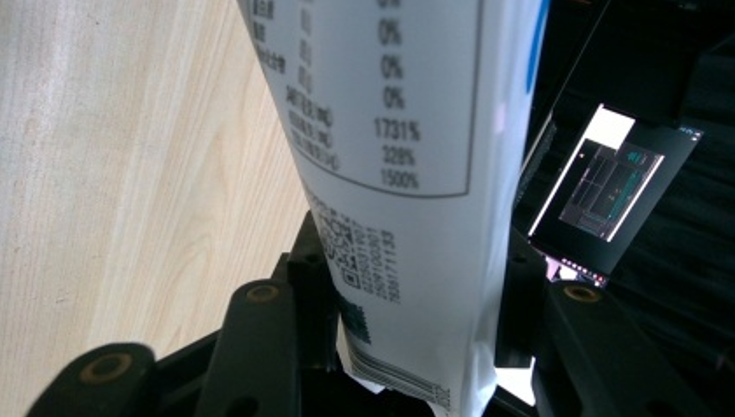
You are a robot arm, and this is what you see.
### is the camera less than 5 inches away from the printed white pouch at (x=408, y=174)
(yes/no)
yes

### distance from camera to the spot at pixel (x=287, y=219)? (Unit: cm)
35.2 centimeters

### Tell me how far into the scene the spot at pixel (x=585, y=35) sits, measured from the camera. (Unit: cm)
119.9 centimeters

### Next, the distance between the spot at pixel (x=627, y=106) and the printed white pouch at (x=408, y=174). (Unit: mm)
1995 millimeters

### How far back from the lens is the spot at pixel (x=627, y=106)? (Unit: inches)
64.7 inches

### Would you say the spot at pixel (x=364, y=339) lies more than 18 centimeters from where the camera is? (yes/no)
no

